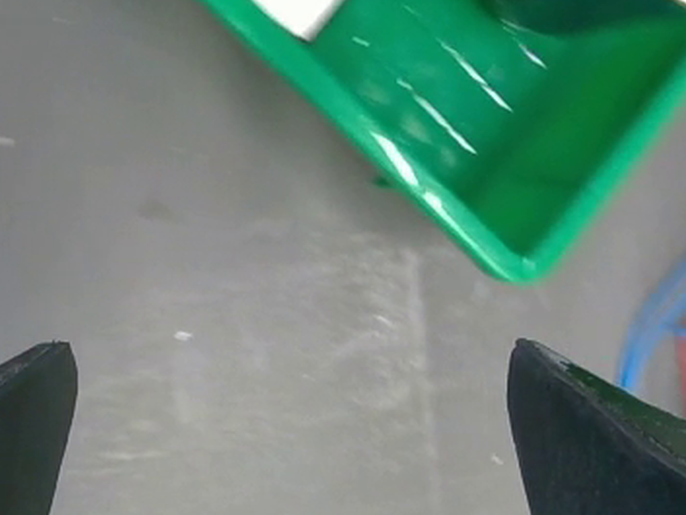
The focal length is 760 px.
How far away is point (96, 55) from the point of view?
0.961 feet

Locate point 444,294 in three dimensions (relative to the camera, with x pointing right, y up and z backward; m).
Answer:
(0.046, -0.017, -0.357)

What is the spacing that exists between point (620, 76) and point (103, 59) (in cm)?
21.7

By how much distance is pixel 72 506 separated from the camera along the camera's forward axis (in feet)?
1.03

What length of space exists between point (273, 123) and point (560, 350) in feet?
0.60

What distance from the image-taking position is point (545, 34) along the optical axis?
0.32m

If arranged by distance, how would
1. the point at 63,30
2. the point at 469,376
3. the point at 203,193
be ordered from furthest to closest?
the point at 469,376
the point at 203,193
the point at 63,30

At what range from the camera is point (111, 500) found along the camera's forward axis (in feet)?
1.05

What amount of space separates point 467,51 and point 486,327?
127mm

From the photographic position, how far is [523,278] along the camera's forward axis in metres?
0.30

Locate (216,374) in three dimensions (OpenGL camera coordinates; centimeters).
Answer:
(-5.5, -5.1, -32.8)

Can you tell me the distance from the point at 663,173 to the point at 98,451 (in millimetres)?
298

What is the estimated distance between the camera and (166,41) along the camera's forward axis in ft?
0.99

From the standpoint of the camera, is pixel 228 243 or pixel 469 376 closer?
pixel 228 243

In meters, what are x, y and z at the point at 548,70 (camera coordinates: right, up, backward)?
(0.093, 0.085, -0.354)

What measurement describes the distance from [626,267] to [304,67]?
212 millimetres

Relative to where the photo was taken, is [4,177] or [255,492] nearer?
[4,177]

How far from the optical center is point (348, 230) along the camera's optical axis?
1.107 feet

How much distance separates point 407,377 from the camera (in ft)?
1.17

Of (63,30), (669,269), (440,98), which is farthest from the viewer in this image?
(669,269)

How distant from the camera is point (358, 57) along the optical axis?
32.4cm

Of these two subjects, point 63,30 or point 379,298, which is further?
point 379,298

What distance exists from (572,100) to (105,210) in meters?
0.21
